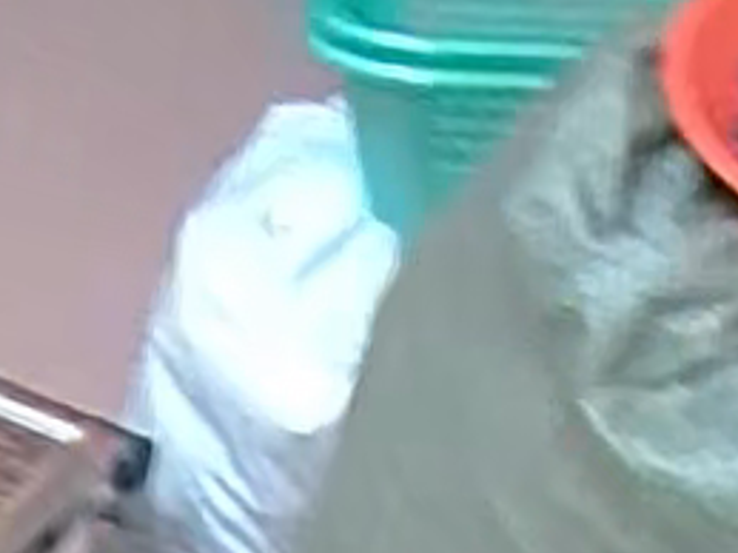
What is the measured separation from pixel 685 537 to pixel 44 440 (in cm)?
48.4

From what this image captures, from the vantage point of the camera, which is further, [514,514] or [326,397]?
[326,397]

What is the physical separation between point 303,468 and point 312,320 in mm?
94

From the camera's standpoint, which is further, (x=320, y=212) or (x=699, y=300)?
(x=320, y=212)

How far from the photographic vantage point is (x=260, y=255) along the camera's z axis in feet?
3.314

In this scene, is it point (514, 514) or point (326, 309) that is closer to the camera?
point (514, 514)

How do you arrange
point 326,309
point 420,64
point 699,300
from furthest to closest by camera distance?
point 326,309 > point 420,64 > point 699,300

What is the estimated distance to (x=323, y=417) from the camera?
0.922m

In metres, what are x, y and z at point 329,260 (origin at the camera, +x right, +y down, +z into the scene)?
(-0.021, -0.008, 0.986)

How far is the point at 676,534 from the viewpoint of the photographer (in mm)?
562

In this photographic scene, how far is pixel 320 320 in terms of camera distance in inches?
38.18

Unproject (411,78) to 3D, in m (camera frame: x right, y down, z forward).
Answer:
(0.020, -0.093, 0.888)

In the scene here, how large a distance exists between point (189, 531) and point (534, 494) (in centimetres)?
40.4

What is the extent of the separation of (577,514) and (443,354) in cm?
10.3

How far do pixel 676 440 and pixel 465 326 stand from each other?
119 mm

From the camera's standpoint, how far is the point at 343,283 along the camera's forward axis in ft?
3.201

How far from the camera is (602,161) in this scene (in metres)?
0.637

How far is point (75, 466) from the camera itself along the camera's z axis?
0.978 metres

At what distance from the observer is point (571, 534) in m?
0.598

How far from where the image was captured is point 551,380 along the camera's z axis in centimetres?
59.9

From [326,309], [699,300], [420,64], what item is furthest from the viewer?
[326,309]

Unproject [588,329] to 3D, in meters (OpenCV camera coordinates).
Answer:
(0.069, 0.017, 0.589)

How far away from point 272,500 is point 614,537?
0.379 meters
